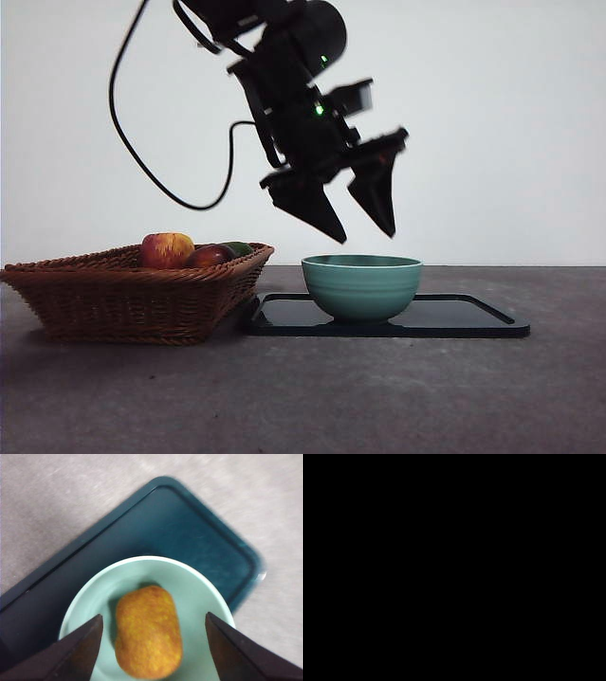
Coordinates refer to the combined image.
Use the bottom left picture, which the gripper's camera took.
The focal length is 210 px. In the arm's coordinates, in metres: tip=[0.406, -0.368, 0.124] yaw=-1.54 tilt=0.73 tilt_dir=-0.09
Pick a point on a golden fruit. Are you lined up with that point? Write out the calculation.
Golden fruit: pixel (149, 631)
Where the gripper would land if lowered vertically: (150, 626)
Offset right in the image ≈ -0.001 m
Offset up in the image ≈ -0.004 m
Image right, in the arm's axes = (cos(yaw), sin(yaw)) = (cos(-1.54), sin(-1.54)) = (0.031, -1.000)
Image up, in the arm's axes = (-sin(yaw), cos(yaw)) = (1.000, 0.031)
Move = offset right · image right + offset up · image up = -0.001 · (0.031, -1.000) + (-0.004) · (1.000, 0.031) = (-0.004, 0.001) m
Goal = tip + move = (0.406, -0.368) + (-0.004, 0.001) = (0.402, -0.367) m
Distance to move = √((-0.004)² + 0.001²) = 0.004 m
Lined up (within 0.02 m)? 0.004 < 0.02, so yes
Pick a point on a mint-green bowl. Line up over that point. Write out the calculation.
Mint-green bowl: pixel (199, 591)
Where the gripper would land if lowered vertically: (150, 626)
Offset right in the image ≈ 0.040 m
Offset up in the image ≈ 0.029 m
Image right, in the arm's axes = (cos(yaw), sin(yaw)) = (cos(-1.54), sin(-1.54)) = (0.031, -1.000)
Image up, in the arm's axes = (-sin(yaw), cos(yaw)) = (1.000, 0.031)
Move = offset right · image right + offset up · image up = 0.040 · (0.031, -1.000) + 0.029 · (1.000, 0.031) = (0.030, -0.039) m
Goal = tip + move = (0.406, -0.368) + (0.030, -0.039) = (0.436, -0.407) m
Distance to move = √(0.030² + (-0.039)²) = 0.049 m
Lined up before the move (within 0.02 m)? 0.049 ≥ 0.02, so no
